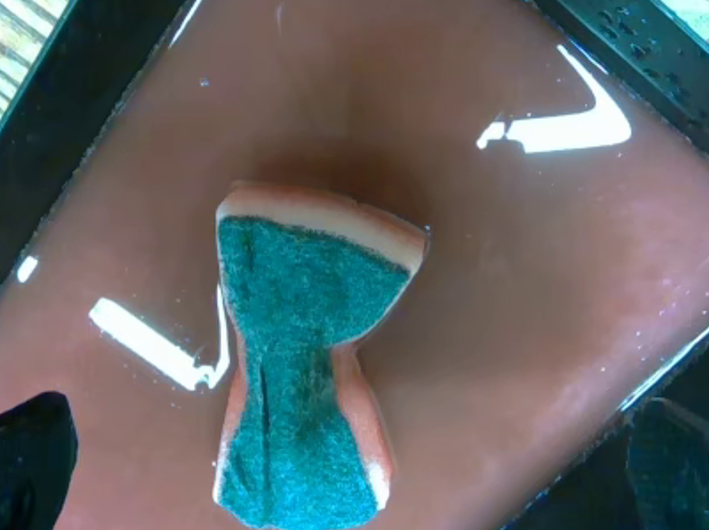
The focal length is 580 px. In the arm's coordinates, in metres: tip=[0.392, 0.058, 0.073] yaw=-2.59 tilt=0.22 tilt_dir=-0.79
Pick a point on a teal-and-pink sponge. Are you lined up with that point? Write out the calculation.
Teal-and-pink sponge: at (301, 364)
Going straight down, the gripper lands at: (361, 310)
Gap right in the image: about -0.015 m
Gap up in the image: about -0.017 m
Image right, in the arm's axes = (cos(yaw), sin(yaw)) = (cos(-2.59), sin(-2.59)) = (-0.852, -0.524)
Image up, in the arm's axes = (-sin(yaw), cos(yaw)) = (0.524, -0.852)
Move = gap right * image right + gap up * image up = -0.015 * (-0.852, -0.524) + (-0.017) * (0.524, -0.852) = (0.004, 0.022) m
Target = tip + move = (0.392, 0.058) + (0.004, 0.022) = (0.396, 0.080) m
Length of the move = sqrt(0.004^2 + 0.022^2) = 0.022 m
Lined up (within 0.02 m)? 0.022 >= 0.02, so no
